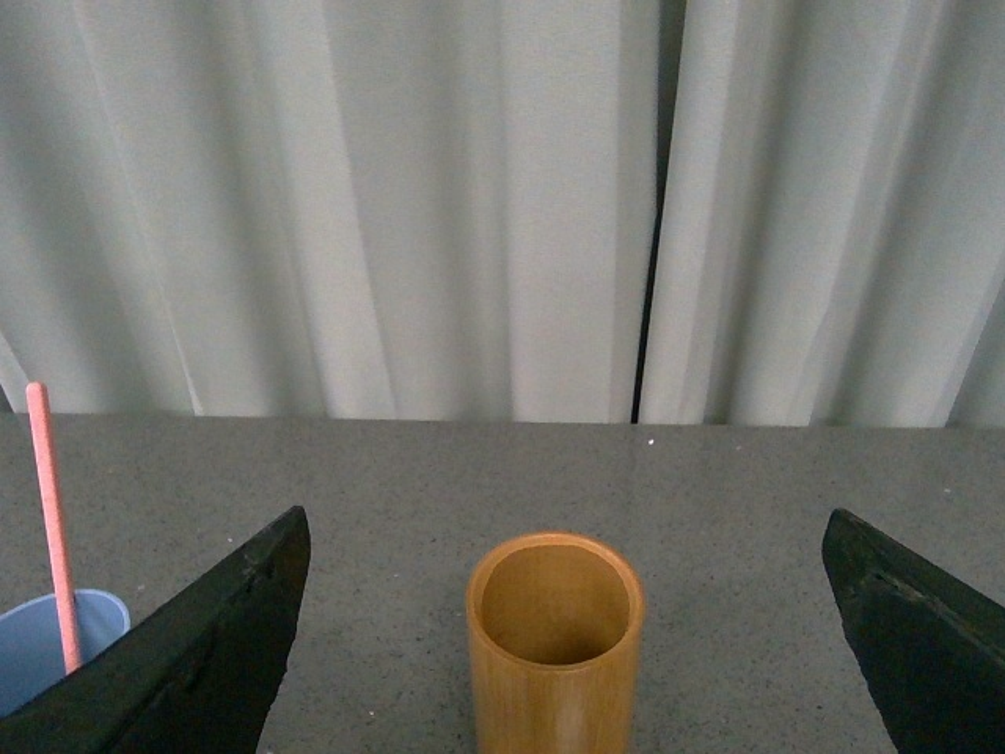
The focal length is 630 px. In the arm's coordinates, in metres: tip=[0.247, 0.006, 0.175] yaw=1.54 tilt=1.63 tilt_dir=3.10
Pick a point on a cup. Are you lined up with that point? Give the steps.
Cup: at (44, 644)
Going straight down, the gripper lands: below the picture
Gap right in the picture ≈ -0.248 m
Gap up in the picture ≈ 0.143 m
Picture right, in the arm's axes = (cos(yaw), sin(yaw)) = (cos(1.54), sin(1.54)) = (0.031, 1.000)
Picture up, in the arm's axes = (-sin(yaw), cos(yaw)) = (-1.000, 0.031)
Move = gap right * picture right + gap up * picture up = -0.248 * (0.031, 1.000) + 0.143 * (-1.000, 0.031) = (-0.151, -0.244) m
New position = tip + move = (0.247, 0.006) + (-0.151, -0.244) = (0.096, -0.238) m
Distance to move = sqrt((-0.151)^2 + (-0.244)^2) = 0.287 m
Lined up (within 0.02 m)? 0.287 >= 0.02, so no
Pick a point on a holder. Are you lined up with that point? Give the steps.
Holder: at (555, 647)
Going straight down, the gripper lands: below the picture
Gap right in the picture ≈ 0.014 m
Gap up in the picture ≈ 0.158 m
Picture right, in the arm's axes = (cos(yaw), sin(yaw)) = (cos(1.54), sin(1.54)) = (0.031, 1.000)
Picture up, in the arm's axes = (-sin(yaw), cos(yaw)) = (-1.000, 0.031)
Move = gap right * picture right + gap up * picture up = 0.014 * (0.031, 1.000) + 0.158 * (-1.000, 0.031) = (-0.158, 0.019) m
New position = tip + move = (0.247, 0.006) + (-0.158, 0.019) = (0.089, 0.025) m
Distance to move = sqrt((-0.158)^2 + 0.019^2) = 0.159 m
Lined up (within 0.02 m)? 0.159 >= 0.02, so no
